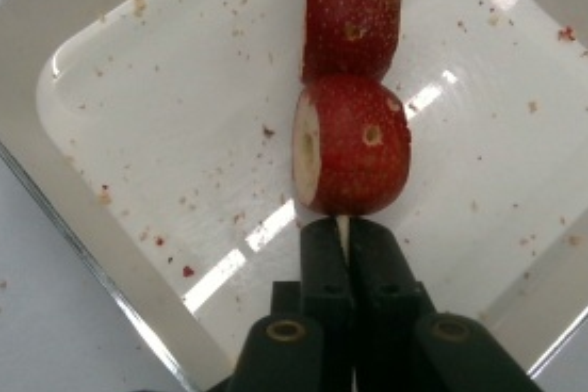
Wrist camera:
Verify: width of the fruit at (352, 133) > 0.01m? Yes.
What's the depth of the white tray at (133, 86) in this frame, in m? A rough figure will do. Around 0.13m.
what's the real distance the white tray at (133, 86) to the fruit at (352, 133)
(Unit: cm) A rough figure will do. Around 7cm.
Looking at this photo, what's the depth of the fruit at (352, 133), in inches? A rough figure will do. Around 3in.
